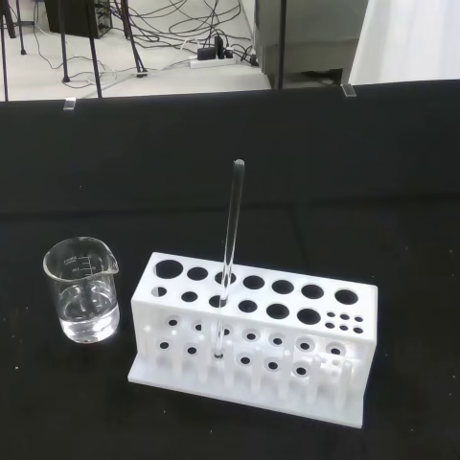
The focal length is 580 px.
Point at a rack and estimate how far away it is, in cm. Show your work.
Position in the image: (256, 331)
Edge pixels: (133, 316), (371, 358)
Size in pixels = sqrt((371 - 133)^2 + (358 - 316)^2) = 242 px
Actual size: about 22.7 cm
Depth = focal length * actual size / size in pixels = 580 * 22.7 / 242 = 54.4 cm
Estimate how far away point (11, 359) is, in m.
0.620
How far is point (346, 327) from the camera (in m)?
0.530
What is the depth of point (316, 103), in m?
1.022
